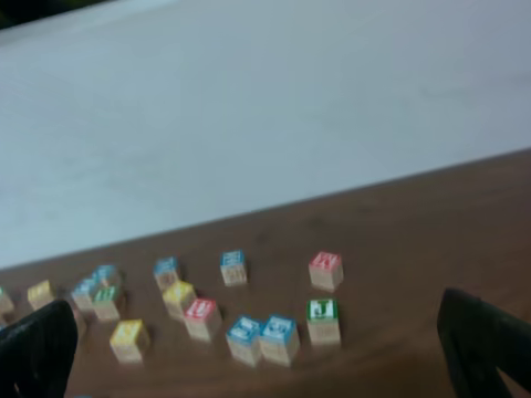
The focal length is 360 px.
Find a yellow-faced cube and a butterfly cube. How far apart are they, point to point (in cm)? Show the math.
Yellow-faced cube: pixel (129, 342), depth ≈ 38.5 cm
Butterfly cube: pixel (242, 335), depth ≈ 35.7 cm
Offset across the image ≈ 12.3 cm
Depth offset = 38.5 - 35.7 = 2.8 cm
Total distance = √(offset across the image² + depth offset²) = √(12.3² + 2.8²) = 12.6 cm
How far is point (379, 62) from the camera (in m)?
0.56
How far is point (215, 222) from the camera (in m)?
0.65
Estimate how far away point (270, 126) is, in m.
0.59
